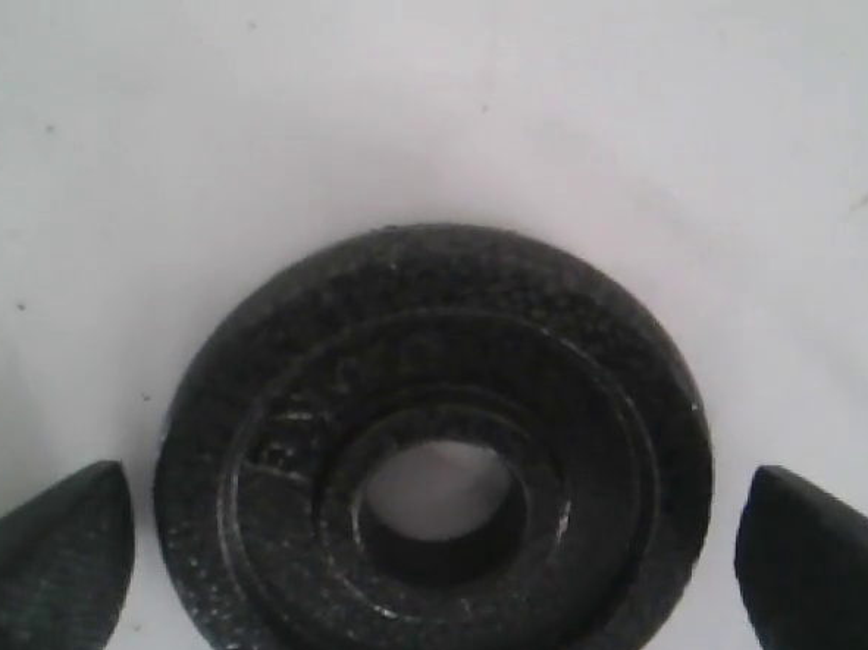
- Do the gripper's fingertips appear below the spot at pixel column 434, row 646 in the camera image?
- No.
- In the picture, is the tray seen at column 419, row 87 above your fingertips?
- Yes.
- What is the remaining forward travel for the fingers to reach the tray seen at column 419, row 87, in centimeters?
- 1.9 cm.
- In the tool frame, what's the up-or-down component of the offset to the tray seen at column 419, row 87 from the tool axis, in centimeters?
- Up 6.6 cm.
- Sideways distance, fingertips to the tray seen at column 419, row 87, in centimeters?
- Left 0.4 cm.
